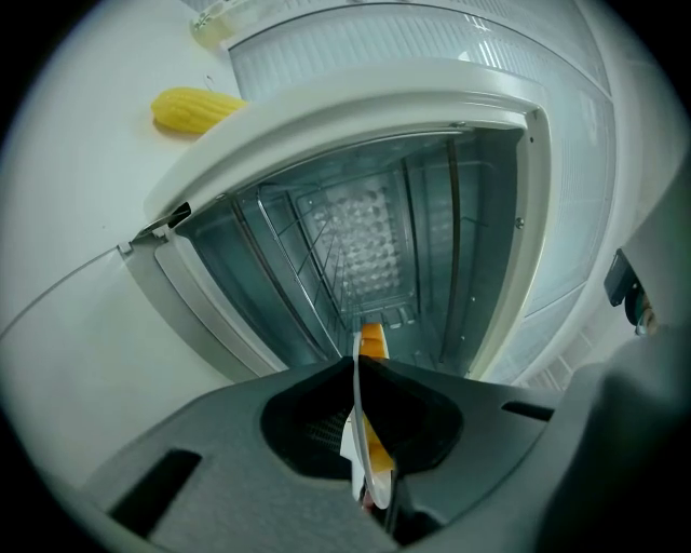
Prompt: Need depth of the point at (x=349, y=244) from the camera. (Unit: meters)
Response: 0.329

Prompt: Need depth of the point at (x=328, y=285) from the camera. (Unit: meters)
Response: 0.363

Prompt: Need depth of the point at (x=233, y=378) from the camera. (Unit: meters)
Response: 0.117

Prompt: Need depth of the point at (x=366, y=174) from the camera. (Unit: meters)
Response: 0.252

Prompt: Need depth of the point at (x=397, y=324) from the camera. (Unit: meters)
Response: 0.347

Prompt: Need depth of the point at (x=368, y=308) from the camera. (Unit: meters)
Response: 0.402

